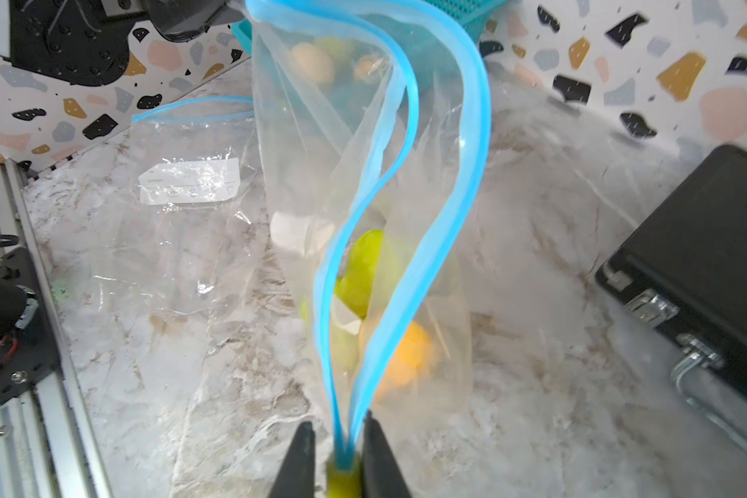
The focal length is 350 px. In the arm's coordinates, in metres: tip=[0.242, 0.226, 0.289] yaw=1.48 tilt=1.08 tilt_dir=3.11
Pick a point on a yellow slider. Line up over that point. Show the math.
Yellow slider: pixel (340, 491)
Going straight down, the gripper lands at: (341, 439)
Offset right in the image ≈ 0.000 m
Offset up in the image ≈ -0.011 m
Image right, in the arm's axes = (cos(yaw), sin(yaw)) = (cos(1.48), sin(1.48)) = (0.091, 0.996)
Image up, in the arm's axes = (-sin(yaw), cos(yaw)) = (-0.996, 0.091)
Move = offset right × image right + offset up × image up = 0.000 × (0.091, 0.996) + (-0.011) × (-0.996, 0.091) = (0.011, -0.001) m
Goal = tip + move = (0.242, 0.226) + (0.011, -0.001) = (0.253, 0.225) m
Distance to move = √(0.011² + (-0.001)²) = 0.011 m
Lined up before the move (within 0.02 m)? 0.011 < 0.02, so yes
